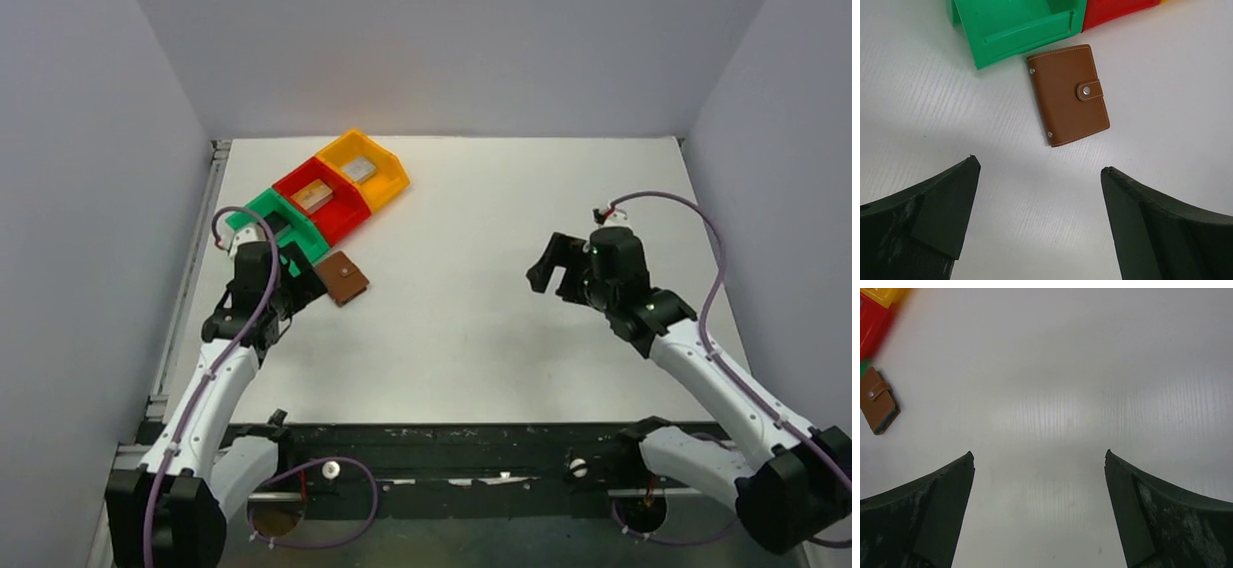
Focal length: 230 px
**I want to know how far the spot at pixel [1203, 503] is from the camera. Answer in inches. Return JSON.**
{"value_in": 2.7}

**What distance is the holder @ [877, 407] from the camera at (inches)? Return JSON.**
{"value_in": 16.0}

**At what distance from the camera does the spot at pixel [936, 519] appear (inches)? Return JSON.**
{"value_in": 3.9}

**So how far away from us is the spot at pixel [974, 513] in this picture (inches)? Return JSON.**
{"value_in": 13.7}

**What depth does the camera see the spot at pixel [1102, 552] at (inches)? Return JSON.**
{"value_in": 10.8}

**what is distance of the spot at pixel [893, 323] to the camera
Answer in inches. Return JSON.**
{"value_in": 16.6}

